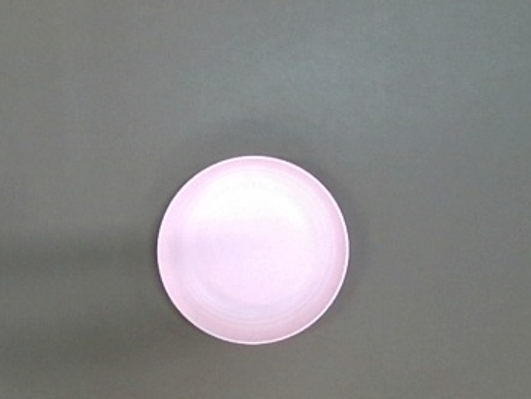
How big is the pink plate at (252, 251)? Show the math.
Physical span ~ 19.7 cm
Edge pixels: (156, 250), (348, 250)
Span in the image = 348 - 156 = 192 px
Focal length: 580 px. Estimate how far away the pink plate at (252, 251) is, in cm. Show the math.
Depth = focal length * physical span / span in the image = 580 * 19.7 / 192 = 59.5 cm
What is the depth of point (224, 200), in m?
0.600
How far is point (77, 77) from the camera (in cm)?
58.9
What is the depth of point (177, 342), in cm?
63.9
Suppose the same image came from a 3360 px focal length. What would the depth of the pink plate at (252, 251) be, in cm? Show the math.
Depth = focal length * physical span / span in the image = 3360 * 19.7 / 192 = 344.8 cm
